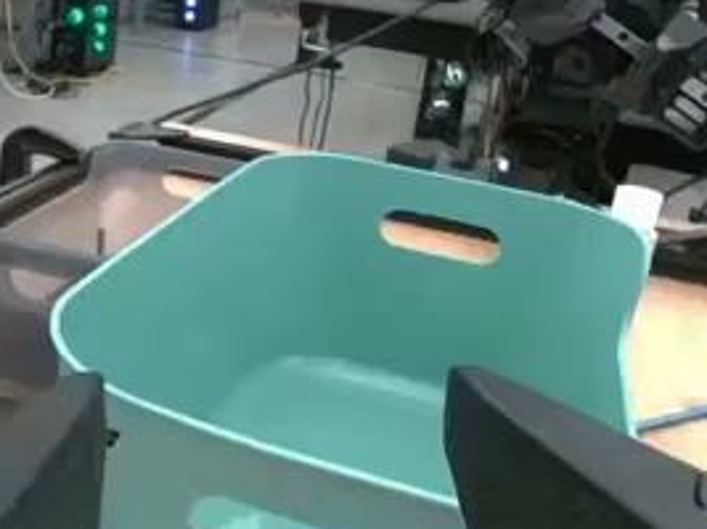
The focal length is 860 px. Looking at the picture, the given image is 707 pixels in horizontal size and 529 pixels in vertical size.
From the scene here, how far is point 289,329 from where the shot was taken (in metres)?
0.465

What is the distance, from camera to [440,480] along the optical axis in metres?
0.408

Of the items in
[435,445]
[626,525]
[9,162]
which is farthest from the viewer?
[9,162]

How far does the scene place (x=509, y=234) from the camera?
1.456 feet

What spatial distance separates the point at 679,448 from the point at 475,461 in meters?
0.419

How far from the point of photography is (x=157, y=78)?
4.941m

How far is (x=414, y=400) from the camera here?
1.522ft

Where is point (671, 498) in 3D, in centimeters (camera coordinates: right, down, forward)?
(2.5, 1.9, 7.5)

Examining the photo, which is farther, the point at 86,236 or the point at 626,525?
the point at 86,236

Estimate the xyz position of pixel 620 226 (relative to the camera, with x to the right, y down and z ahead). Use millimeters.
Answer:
(118, -18, 418)

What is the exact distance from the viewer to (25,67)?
4.486 metres

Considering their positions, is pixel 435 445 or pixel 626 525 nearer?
pixel 626 525

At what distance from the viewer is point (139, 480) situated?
217 mm

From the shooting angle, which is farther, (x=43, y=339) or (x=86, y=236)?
(x=86, y=236)

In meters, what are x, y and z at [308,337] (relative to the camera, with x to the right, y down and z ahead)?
(-0.026, 0.039, 0.471)

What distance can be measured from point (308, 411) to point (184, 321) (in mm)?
105

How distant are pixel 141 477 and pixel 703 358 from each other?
46.7 cm

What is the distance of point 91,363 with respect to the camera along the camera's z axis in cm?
27.0

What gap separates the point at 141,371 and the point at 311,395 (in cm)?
14.8

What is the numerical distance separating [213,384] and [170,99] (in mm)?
4399

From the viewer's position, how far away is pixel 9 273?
0.377m

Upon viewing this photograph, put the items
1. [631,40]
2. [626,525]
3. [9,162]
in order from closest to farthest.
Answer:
[626,525]
[631,40]
[9,162]
